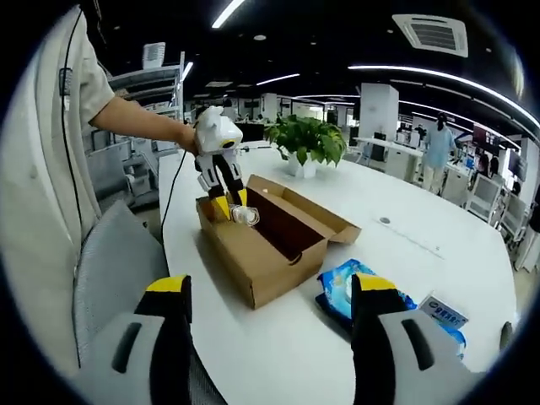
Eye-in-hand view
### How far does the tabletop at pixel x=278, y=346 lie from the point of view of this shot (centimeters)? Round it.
~19 cm

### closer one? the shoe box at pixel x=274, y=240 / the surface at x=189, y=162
The shoe box at pixel x=274, y=240

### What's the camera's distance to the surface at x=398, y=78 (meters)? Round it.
~3.09 m

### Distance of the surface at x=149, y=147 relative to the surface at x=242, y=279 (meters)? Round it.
~2.37 m

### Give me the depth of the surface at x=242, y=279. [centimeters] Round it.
~25 cm

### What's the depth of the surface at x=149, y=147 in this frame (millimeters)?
~1860 mm

